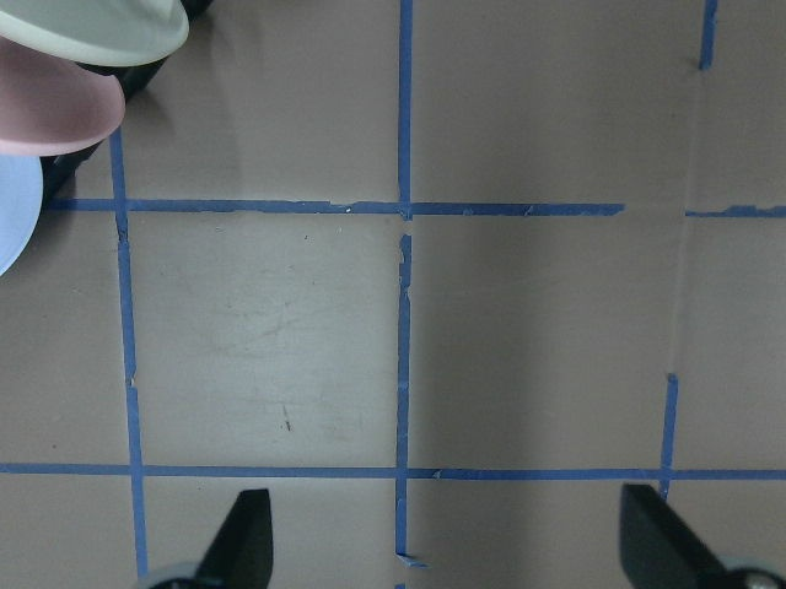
Laterally, the plate at (120, 33) lies away from the gripper tips by 0.169m left.
Projected onto the approach axis, the distance from the fingertips to the plate at (120, 33) comes to 0.181m.
For the arm to point straight at the plate at (120, 33), its up/down shift in the gripper's own frame is 0.189m up.
